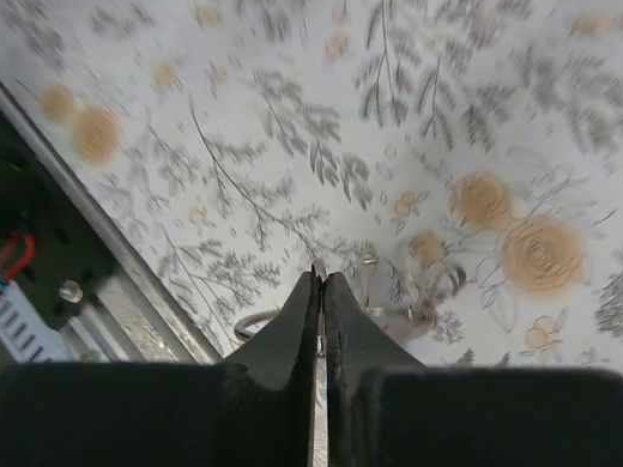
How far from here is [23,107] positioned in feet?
1.119

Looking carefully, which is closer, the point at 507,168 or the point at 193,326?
the point at 507,168

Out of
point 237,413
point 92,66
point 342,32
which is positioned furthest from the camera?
point 92,66

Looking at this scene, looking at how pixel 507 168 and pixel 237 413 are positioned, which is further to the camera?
pixel 507 168

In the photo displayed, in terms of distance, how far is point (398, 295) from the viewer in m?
0.262

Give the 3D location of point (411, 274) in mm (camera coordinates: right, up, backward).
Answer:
(56, -23, -259)

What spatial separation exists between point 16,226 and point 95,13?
155 mm

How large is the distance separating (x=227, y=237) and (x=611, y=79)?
227 mm

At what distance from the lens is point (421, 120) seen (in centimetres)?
25.4

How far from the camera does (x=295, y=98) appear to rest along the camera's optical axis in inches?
10.88

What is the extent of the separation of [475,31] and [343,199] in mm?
114

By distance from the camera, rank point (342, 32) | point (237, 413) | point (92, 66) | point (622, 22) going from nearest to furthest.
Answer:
point (237, 413) < point (622, 22) < point (342, 32) < point (92, 66)

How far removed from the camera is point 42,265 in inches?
12.91

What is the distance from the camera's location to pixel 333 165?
27.1cm

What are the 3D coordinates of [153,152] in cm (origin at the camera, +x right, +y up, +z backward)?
(-10.3, 5.3, -30.8)

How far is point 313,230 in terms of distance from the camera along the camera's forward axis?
10.88 inches

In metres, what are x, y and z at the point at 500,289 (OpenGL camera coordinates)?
(0.100, -0.029, -0.245)

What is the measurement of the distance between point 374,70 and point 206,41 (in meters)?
0.110

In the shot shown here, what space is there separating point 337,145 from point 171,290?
0.467 feet

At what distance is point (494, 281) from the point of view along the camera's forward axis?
24.6cm

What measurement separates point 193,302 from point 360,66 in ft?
0.582

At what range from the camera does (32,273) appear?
332mm

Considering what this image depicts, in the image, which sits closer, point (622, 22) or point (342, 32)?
point (622, 22)
